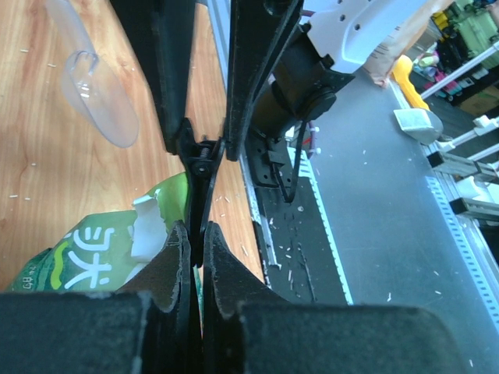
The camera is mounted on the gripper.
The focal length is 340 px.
State whether the translucent scoop at [96, 97] appears left or right of the gripper.
left
Teleop check — nudging the hand 110 mm forward, would it still be short of the translucent scoop at [96, 97]?
Yep
